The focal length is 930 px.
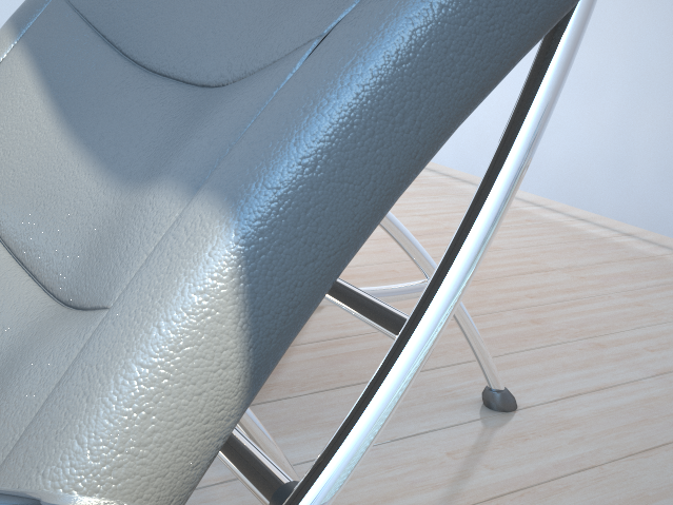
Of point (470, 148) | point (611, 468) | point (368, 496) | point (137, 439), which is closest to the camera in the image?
point (137, 439)

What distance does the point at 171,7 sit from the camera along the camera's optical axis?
33.2 inches

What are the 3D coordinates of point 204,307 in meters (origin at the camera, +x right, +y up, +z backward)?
(-0.07, -0.03, -0.48)

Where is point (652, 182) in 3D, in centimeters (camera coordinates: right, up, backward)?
(119, 26, -348)

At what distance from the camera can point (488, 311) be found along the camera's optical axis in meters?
2.60

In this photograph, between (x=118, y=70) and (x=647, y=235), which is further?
(x=647, y=235)

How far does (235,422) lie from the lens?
51 centimetres

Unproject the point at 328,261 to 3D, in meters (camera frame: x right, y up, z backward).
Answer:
(0.00, 0.00, -0.50)

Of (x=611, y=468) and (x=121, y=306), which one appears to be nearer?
(x=121, y=306)

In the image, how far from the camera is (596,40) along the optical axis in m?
3.64

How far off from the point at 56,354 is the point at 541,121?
0.32 metres

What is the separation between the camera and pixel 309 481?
1.86 ft

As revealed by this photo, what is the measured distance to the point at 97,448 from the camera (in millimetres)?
470

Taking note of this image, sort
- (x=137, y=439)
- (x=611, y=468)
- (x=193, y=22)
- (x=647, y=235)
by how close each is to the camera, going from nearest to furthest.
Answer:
(x=137, y=439), (x=193, y=22), (x=611, y=468), (x=647, y=235)

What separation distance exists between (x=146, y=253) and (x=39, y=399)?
0.33 feet

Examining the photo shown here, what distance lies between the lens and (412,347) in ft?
1.88

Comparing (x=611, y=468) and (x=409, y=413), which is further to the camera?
(x=409, y=413)

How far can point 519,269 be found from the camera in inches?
119

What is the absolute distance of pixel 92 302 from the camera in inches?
23.2

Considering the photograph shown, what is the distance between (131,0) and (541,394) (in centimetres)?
146

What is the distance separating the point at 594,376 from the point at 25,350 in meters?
1.79

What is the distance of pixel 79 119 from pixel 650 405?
161 cm

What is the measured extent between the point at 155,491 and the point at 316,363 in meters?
1.69
